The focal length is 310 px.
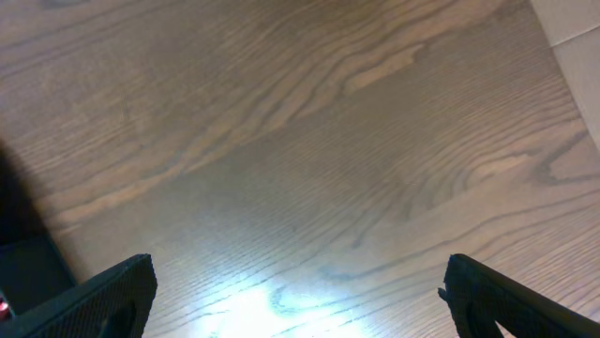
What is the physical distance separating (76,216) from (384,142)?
39.2 centimetres

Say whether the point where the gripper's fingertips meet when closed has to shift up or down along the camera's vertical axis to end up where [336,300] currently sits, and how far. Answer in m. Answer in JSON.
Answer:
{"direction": "down", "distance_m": 0.135}

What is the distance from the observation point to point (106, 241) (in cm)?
37.0

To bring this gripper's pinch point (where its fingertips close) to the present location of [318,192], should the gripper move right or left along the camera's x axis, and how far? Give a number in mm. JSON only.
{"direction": "right", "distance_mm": 27}

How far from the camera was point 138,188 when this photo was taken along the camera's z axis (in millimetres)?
371

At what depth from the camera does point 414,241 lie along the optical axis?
0.391m

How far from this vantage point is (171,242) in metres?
0.375

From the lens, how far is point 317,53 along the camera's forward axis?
1.245 feet

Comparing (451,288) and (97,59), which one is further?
(97,59)

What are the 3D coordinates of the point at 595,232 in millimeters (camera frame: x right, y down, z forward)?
(400, 87, 405)

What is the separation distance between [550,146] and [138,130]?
53.1cm

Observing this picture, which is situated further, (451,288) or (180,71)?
(180,71)

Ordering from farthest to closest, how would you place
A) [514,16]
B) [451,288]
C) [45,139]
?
1. [514,16]
2. [45,139]
3. [451,288]

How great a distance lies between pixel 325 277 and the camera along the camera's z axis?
38.6cm

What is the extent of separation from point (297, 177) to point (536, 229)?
1.069ft

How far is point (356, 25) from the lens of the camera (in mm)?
381

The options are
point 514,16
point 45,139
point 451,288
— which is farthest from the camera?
point 514,16

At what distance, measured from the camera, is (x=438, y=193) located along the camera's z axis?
39.2 centimetres

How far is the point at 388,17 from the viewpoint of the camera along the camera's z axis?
38.3cm

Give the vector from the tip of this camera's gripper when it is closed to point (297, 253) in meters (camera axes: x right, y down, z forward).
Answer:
(0.001, 0.073, 0.289)

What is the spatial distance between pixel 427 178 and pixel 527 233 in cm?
15.5

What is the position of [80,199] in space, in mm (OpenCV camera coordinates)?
(-265, 39, 368)

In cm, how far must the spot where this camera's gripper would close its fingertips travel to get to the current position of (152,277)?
4.6

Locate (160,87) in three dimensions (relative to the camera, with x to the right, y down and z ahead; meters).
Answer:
(-0.167, -0.097, 0.370)

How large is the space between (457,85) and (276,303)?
0.363 meters

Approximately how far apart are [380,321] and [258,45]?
38.3 cm
